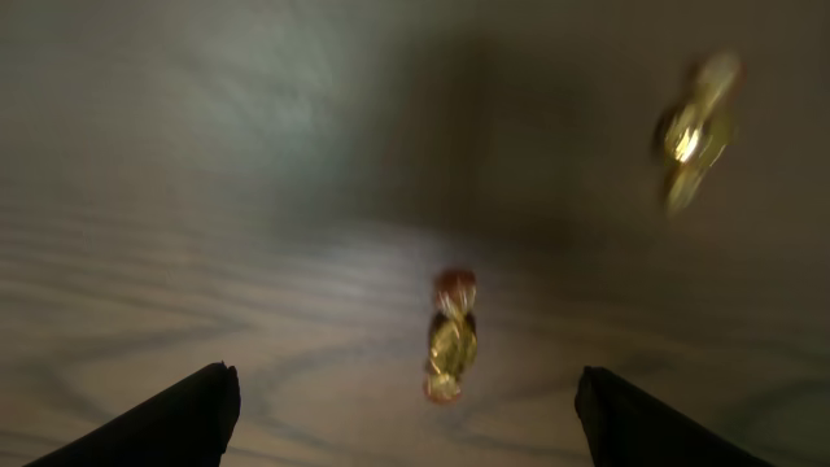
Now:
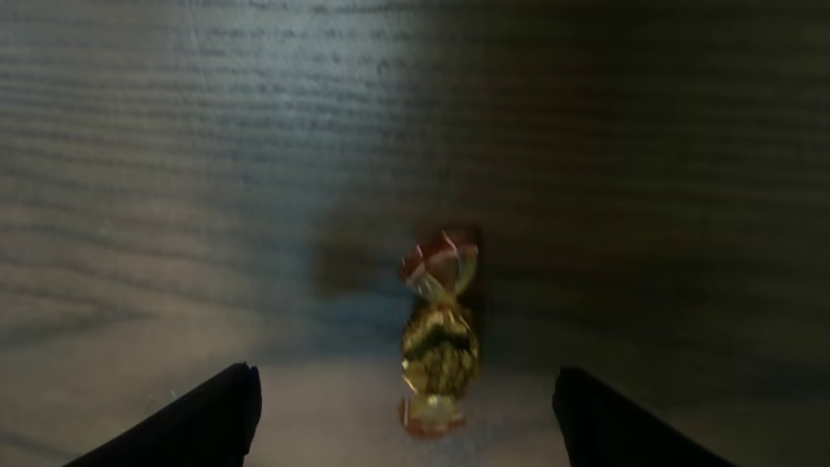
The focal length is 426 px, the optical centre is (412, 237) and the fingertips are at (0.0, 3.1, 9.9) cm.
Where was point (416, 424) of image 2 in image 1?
[435, 394]
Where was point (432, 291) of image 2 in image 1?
[451, 311]
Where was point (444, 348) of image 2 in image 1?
[457, 344]
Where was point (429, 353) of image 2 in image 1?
[448, 347]
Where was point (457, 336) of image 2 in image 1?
[464, 338]
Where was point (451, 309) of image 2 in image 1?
[461, 322]
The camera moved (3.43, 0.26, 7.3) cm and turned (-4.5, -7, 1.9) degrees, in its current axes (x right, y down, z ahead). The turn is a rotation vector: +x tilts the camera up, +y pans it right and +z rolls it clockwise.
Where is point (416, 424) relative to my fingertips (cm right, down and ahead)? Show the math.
Match in image 1: (435, 394)
Lens distortion: small
Corrected for the turn = (435, 394) rotated by (4.5, 7, -1.9) degrees = (491, 357)
Parallax in x = 491 − 416 = 75 px
Pixels from centre = 491 − 412 = 79 px
Depth = (focal length × move right − pixels from centre × move ahead) ÷ parallax = (426 × 3.43 − 79 × 7.3) ÷ 75 = (1461.18 − 576.7) ÷ 75 = 884.48 ÷ 75 = 11.8 cm
Right of the camera = (x − centre x) × depth ÷ focal length = (416 − 412) × 11.8 ÷ 426 = 0.1 cm
Down from the camera = (y − centre y) × depth ÷ focal length = (424 − 237) × 11.8 ÷ 426 = 5.2 cm
Offset = (right, down, depth) − fingertips = (0.1, 5.2, 11.8) − (0.0, 3.1, 9.9) = (0.1, 2.1, 1.9) cm
Between the fingers? no
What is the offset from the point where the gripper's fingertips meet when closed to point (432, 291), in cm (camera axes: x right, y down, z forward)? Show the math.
Match in image 1: (451, 311)
Lens distortion: small
Corrected for the turn = (451, 311) rotated by (4.5, 7, -1.9) degrees = (506, 276)
Parallax in x = 506 − 432 = 74 px
Pixels from centre = 506 − 412 = 94 px
Depth = (focal length × move right − pixels from centre × move ahead) ÷ parallax = (426 × 3.43 − 94 × 7.3) ÷ 74 = (1461.18 − 686.2) ÷ 74 = 774.98 ÷ 74 = 10.5 cm
Right of the camera = (x − centre x) × depth ÷ focal length = (432 − 412) × 10.5 ÷ 426 = 0.5 cm
Down from the camera = (y − centre y) × depth ÷ focal length = (291 − 237) × 10.5 ÷ 426 = 1.3 cm
Offset = (right, down, depth) − fingertips = (0.5, 1.3, 10.5) − (0.0, 3.1, 9.9) = (0.5, -1.8, 0.6) cm
Between the fingers? maybe
